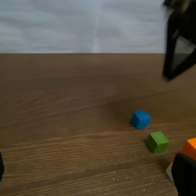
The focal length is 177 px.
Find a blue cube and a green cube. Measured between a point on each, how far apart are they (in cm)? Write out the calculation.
Blue cube: at (140, 119), depth ~ 35.4 cm
Green cube: at (157, 141), depth ~ 31.0 cm
Difference in the image plane ~ 3.8 cm
Depth difference = 35.4 - 31.0 = 4.4 cm
Straight-line distance = sqrt(difference in the image plane**2 + depth difference**2) = sqrt(3.8**2 + 4.4**2) = 5.8 cm
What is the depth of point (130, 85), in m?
0.506
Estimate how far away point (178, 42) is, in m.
0.234
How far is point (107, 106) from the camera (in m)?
0.414
